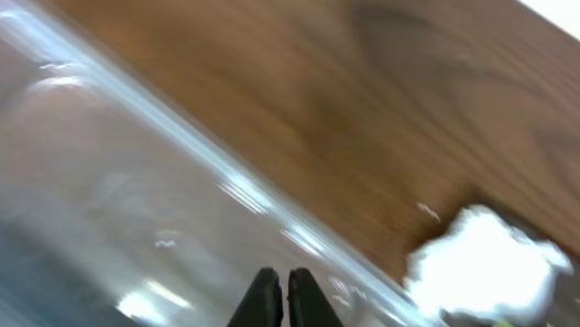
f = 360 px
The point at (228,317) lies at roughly 25.6 centimetres from the camera.
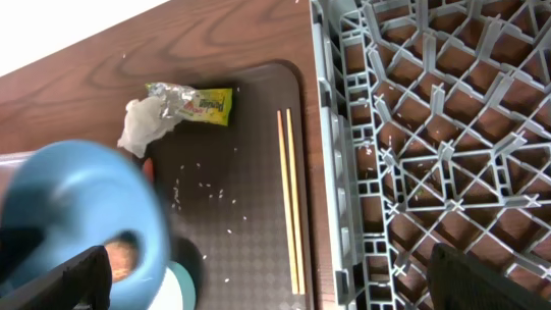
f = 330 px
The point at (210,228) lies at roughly 48.2 centimetres from the camera.
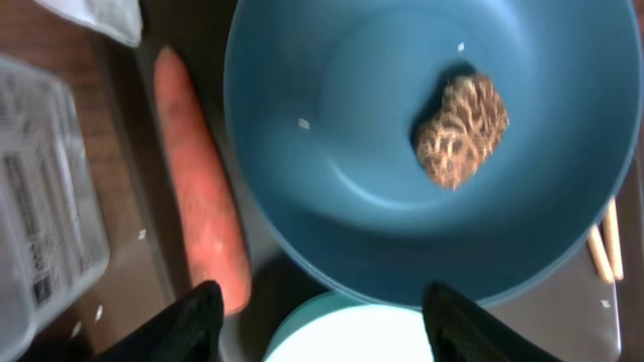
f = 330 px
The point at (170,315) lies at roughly 7.1 centimetres from the camera.
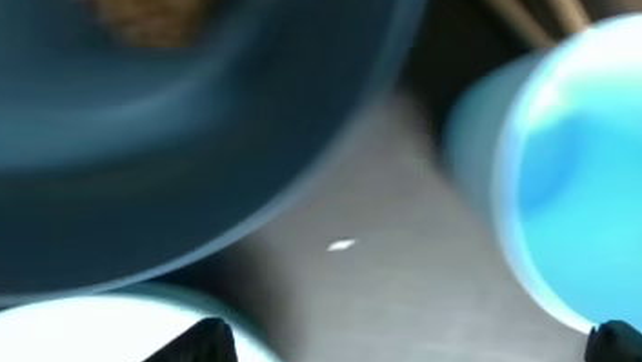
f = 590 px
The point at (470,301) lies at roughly 21.4 centimetres from the camera.
